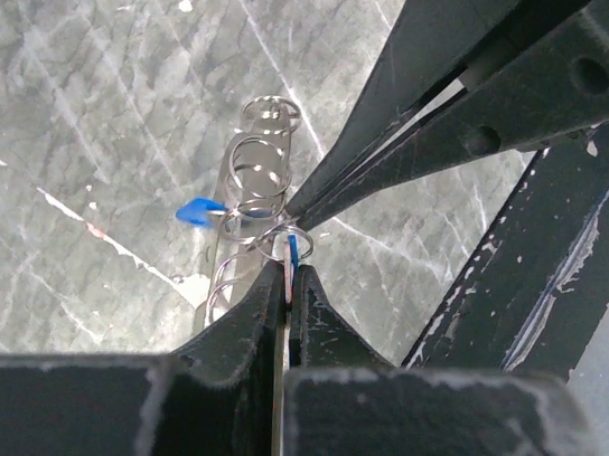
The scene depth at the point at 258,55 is 0.258 meters.
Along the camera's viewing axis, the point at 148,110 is 0.241 meters out.
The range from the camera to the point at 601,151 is 0.341 meters.
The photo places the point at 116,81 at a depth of 0.235 meters.
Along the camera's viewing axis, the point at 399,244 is 0.290 meters out.
